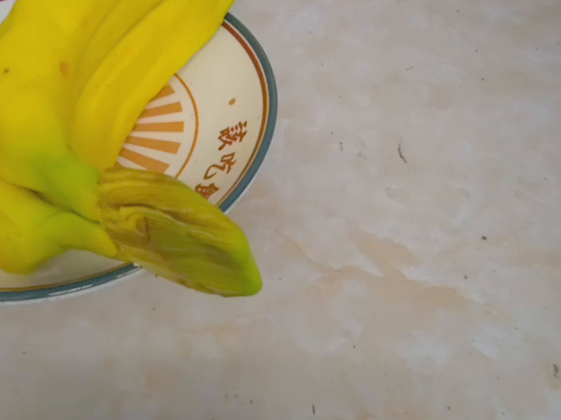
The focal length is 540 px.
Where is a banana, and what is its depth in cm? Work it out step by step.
Pixel: (177, 27)
Edges: (124, 35), (173, 73)
Size in pixels = √((173 - 124)² + (73 - 35)²) = 62 px
Physical size ≈ 2.9 cm
Distance = focal length · physical size / size in pixels = 540 · 2.9 / 62 = 25.3 cm
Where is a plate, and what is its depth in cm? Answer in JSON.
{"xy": [198, 138], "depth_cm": 24.7}
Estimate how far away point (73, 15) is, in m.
0.20
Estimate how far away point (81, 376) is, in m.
0.19
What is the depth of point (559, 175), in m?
0.24
